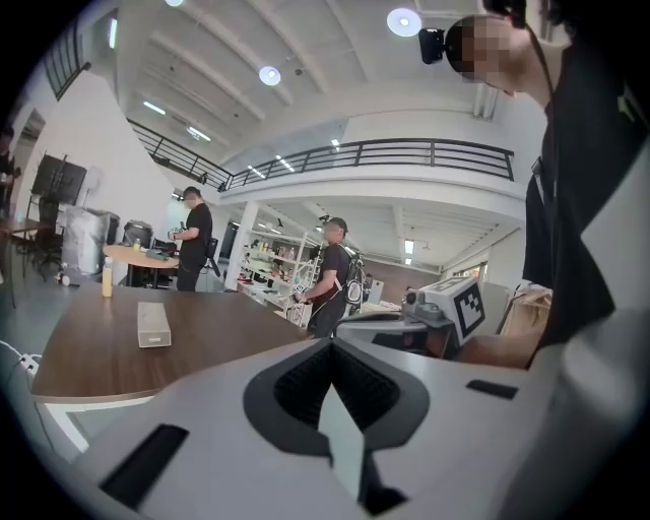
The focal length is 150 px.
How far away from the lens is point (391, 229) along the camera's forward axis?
374.7cm

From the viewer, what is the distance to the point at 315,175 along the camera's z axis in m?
2.452

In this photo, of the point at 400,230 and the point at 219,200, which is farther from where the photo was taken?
the point at 219,200

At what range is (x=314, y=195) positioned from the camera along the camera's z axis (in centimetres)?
246.8

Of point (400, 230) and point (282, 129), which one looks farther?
point (282, 129)

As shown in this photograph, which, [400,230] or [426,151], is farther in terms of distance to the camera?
[400,230]

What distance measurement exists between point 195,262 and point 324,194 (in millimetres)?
2084

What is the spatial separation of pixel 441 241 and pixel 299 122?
520.2 centimetres

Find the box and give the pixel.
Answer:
(152, 326)

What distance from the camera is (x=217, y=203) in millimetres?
4418

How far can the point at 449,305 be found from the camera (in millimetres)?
144

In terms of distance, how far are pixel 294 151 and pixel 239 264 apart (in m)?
4.669

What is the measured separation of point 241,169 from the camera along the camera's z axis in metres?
6.529

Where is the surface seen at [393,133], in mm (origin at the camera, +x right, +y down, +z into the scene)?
(1226, -2395, 2249)

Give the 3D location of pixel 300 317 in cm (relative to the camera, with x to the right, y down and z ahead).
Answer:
(-56.2, 113.8, 299.9)

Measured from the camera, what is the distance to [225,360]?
1.502 feet

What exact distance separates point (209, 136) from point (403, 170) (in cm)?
806.1

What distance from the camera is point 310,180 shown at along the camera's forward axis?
8.111 feet
